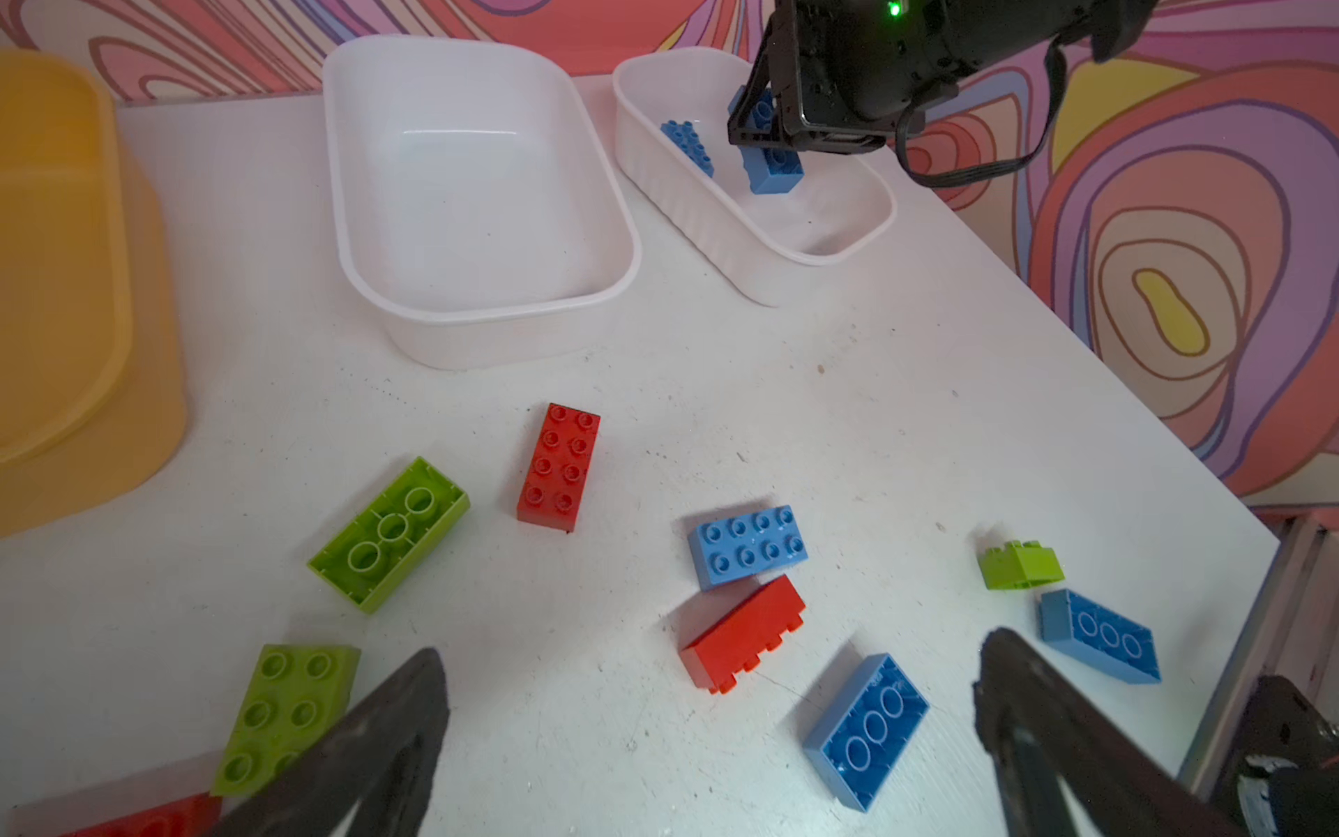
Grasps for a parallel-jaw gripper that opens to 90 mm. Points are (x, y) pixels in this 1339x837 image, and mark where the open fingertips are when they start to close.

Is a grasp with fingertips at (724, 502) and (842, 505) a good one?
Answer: No

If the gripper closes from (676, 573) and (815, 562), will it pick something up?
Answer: Yes

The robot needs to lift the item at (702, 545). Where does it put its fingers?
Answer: [[675, 572], [805, 531]]

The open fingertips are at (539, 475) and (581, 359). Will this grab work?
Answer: No

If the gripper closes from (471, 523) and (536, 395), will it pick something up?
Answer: No

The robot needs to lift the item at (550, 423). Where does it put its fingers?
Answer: [[515, 459], [604, 483]]

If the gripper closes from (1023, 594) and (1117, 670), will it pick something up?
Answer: No

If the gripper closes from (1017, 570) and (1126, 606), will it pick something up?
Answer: No

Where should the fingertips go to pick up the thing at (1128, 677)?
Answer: [[1066, 578], [1074, 691]]

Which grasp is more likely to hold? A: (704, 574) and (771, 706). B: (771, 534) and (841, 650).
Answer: A

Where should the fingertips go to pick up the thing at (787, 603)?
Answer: [[713, 594], [764, 680]]

